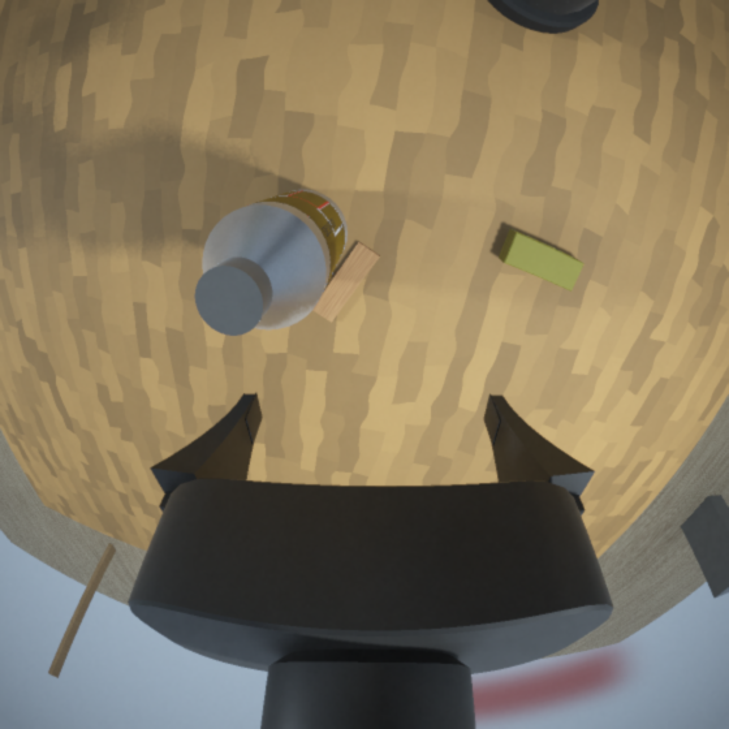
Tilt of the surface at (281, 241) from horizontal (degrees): 54 degrees
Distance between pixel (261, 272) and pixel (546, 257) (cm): 20.3 cm
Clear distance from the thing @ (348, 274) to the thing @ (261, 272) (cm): 0.5 cm
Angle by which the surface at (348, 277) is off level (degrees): 0 degrees
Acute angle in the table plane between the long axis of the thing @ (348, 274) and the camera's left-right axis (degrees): 55 degrees
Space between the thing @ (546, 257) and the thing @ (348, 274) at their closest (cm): 8.9 cm
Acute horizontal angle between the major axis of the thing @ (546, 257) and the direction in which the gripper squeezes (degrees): 16 degrees
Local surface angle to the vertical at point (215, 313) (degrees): 90 degrees
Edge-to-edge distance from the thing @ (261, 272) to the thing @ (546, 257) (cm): 11.3 cm
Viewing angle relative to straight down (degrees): 31 degrees
